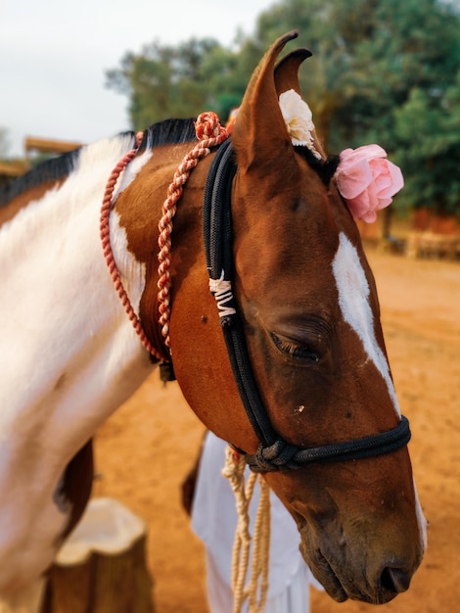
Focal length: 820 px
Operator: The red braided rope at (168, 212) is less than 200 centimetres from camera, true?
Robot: Yes
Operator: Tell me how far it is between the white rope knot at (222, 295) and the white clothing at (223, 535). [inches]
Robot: ~29.8 inches
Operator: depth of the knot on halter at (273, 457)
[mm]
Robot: ~996 millimetres
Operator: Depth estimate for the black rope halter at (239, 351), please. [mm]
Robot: ~991 millimetres
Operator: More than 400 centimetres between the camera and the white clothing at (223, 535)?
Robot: No
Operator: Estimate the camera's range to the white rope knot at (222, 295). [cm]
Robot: ~98.8 centimetres
